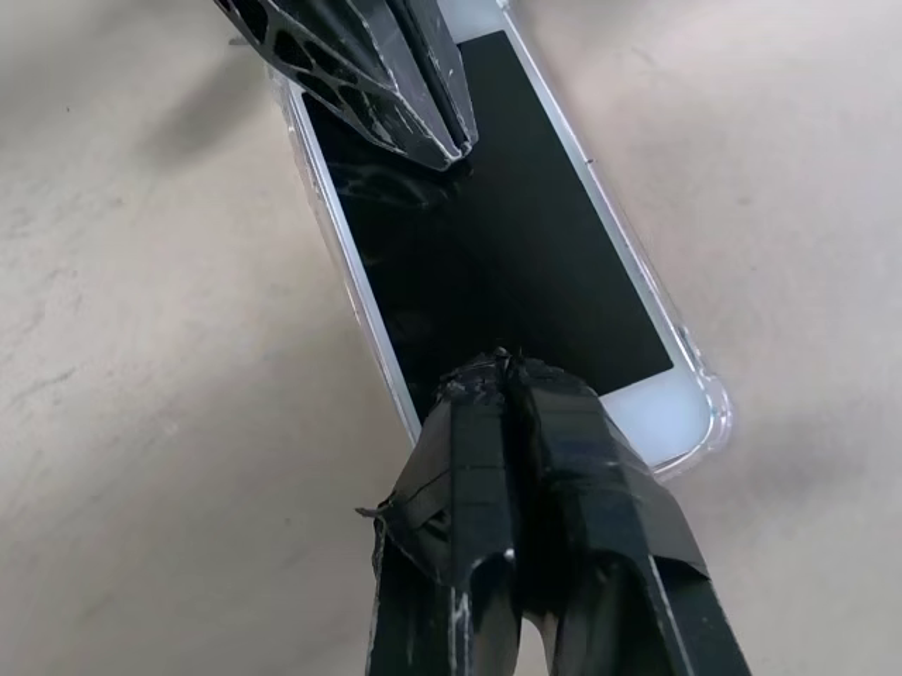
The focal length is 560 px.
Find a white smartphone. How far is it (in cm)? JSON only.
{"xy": [505, 249], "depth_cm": 11.6}
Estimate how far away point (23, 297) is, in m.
0.12
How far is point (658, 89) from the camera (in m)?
0.13
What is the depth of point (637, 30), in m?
0.14
